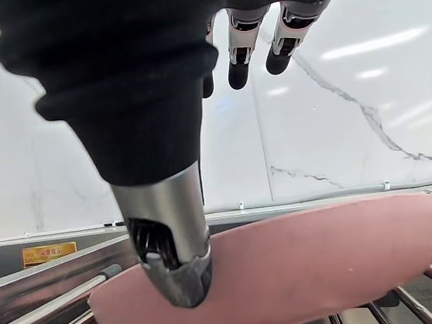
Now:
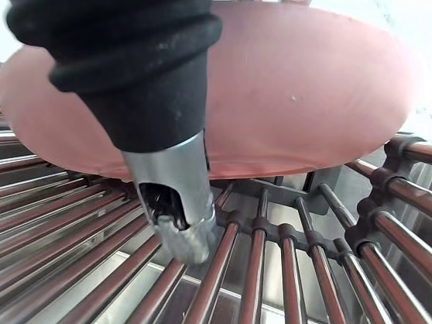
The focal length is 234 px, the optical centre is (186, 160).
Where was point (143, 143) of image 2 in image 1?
on the gripper
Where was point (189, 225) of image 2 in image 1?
on the gripper
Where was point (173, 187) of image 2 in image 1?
on the gripper
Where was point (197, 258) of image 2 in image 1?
on the gripper
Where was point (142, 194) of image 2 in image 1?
on the gripper
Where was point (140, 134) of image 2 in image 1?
on the gripper
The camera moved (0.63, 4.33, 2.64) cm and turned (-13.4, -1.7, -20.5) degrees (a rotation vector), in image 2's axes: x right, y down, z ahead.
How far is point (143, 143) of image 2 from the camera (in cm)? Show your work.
Same point in image 1: it moves with the camera, so can't triangulate
Depth by eye ≈ 5.5 cm
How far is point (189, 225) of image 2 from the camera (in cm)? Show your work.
Same point in image 1: it moves with the camera, so can't triangulate
Depth by eye ≈ 7.2 cm
